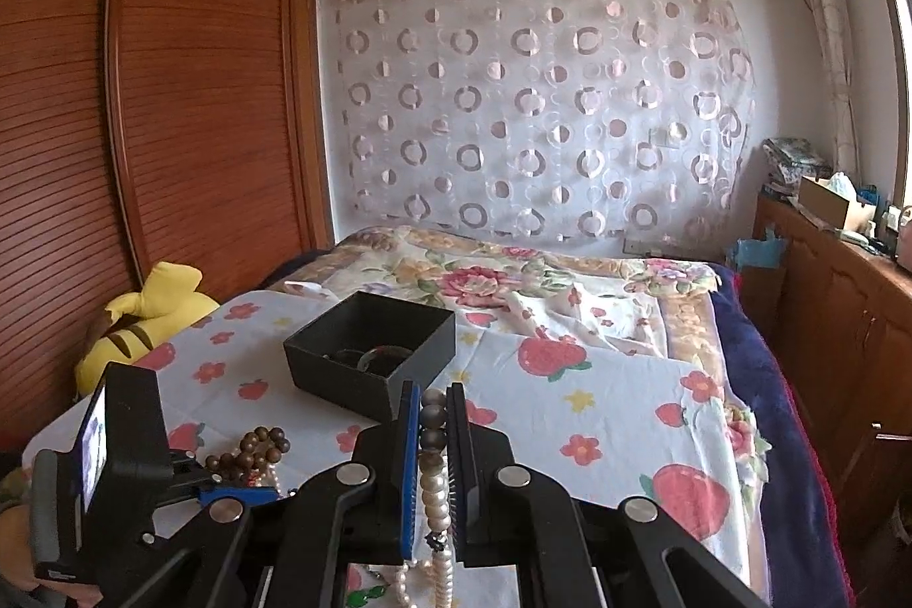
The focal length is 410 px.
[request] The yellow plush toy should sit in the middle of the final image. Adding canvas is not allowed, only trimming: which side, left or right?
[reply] Right.
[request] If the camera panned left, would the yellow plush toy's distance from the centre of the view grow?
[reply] No.
